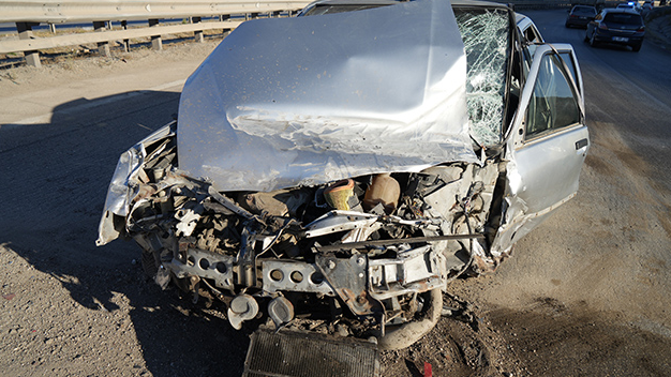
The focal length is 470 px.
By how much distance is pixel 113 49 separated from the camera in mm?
11180

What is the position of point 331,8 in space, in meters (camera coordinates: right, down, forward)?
(-0.04, -1.79, 4.64)

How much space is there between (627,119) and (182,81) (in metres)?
8.47

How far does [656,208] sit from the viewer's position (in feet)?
17.1

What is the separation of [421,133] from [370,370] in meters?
1.52

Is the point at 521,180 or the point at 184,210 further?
the point at 521,180

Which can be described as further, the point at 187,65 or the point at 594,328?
the point at 187,65

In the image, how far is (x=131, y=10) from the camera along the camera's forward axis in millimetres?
9792

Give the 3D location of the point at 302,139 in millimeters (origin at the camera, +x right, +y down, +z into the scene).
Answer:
(-209, -313, 3006)

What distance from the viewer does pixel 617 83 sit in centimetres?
1208

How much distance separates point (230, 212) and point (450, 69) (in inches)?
71.8

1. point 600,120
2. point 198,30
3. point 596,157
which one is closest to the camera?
point 596,157

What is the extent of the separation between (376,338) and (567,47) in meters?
3.33

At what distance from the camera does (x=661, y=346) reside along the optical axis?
3226mm

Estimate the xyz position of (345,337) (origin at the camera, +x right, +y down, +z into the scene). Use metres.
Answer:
(0.06, 0.86, 2.69)

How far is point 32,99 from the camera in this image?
6815 mm

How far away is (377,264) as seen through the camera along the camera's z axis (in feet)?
8.26

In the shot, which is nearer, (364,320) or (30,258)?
(364,320)

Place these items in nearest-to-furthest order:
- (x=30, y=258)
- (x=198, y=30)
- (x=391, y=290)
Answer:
(x=391, y=290), (x=30, y=258), (x=198, y=30)

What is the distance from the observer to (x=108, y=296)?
3.31 meters

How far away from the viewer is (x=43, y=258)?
3.63 meters

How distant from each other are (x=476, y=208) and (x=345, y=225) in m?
1.17

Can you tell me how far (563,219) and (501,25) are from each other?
224 cm
